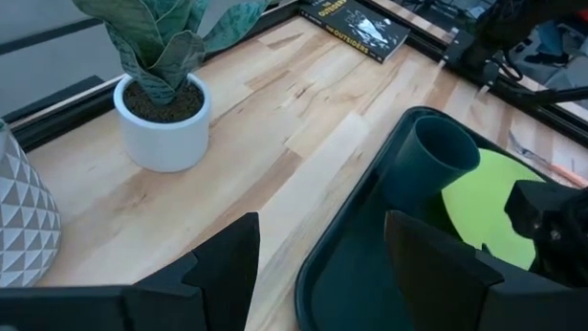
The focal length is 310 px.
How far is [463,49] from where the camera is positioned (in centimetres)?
72.3

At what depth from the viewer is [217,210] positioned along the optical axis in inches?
13.39

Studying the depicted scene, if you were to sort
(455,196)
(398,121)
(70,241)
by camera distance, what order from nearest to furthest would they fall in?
(70,241) < (455,196) < (398,121)

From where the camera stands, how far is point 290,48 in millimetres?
580

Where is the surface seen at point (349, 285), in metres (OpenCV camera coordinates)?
(0.058, 0.126, 0.323)

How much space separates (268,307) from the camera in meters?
0.292

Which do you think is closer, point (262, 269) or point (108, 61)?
point (262, 269)

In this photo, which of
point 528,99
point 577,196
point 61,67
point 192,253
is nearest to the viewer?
point 192,253

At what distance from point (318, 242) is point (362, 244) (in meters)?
0.065

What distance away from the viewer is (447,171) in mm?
325

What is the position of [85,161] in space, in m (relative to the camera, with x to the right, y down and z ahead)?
(-0.228, -0.005, 0.335)

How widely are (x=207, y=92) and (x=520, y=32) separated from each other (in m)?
0.599

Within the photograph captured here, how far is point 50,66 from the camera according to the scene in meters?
1.601

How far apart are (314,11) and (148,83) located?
19.09 inches

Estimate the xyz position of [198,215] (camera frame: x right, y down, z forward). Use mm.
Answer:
(-103, 54, 331)

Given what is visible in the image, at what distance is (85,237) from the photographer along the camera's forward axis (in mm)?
288

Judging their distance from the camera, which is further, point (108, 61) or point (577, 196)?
point (108, 61)

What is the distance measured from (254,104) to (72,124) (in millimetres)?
229

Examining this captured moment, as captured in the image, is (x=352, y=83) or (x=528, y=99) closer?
(x=352, y=83)

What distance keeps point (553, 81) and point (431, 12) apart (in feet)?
4.203

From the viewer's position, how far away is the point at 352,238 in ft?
1.175

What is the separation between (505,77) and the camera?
0.705 meters

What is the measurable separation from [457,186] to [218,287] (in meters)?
0.461
